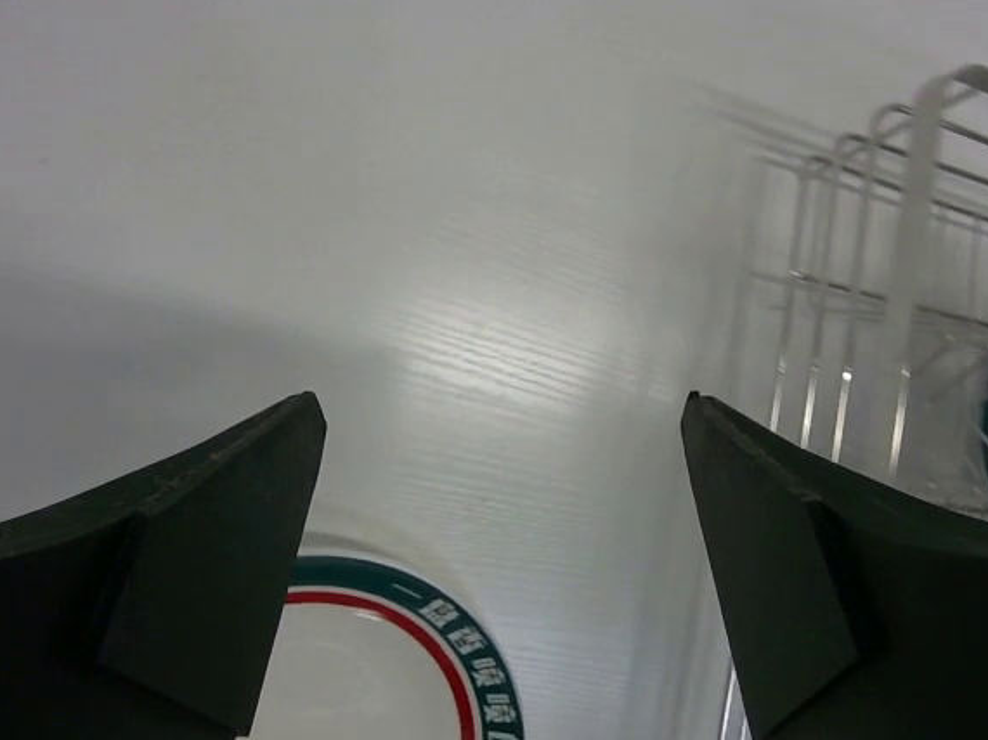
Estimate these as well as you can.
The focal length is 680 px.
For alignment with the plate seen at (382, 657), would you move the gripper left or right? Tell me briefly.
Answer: With respect to the fingers, the plate seen at (382, 657) is located on the left.
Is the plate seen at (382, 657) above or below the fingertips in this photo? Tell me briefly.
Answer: In the photo, the plate seen at (382, 657) is below the fingertips.
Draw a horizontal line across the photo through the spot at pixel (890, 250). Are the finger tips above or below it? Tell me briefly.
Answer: The finger tips appear below the spot at pixel (890, 250) in the photo.
